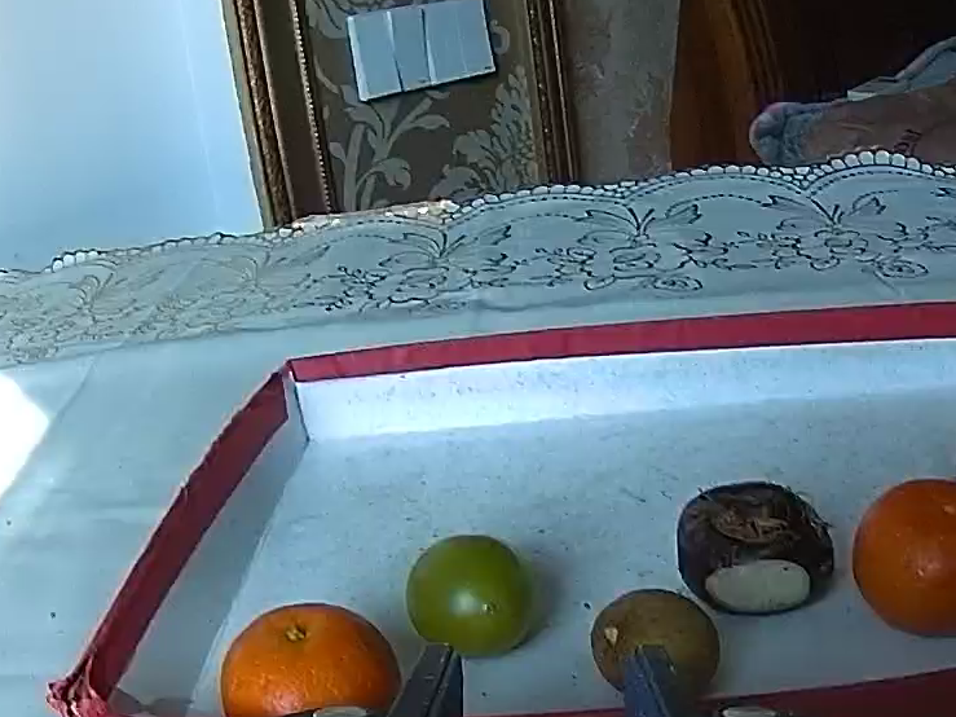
### From the camera's view, is the claim 'the green fruit at (470, 588) is not right of the little orange fruit at (937, 564)' mistaken?
no

### If a gripper meant to grasp the rightmost of the green fruit at (470, 588) or the little orange fruit at (937, 564) in the image slipped onto the other one, which did it end up grasping?
the green fruit

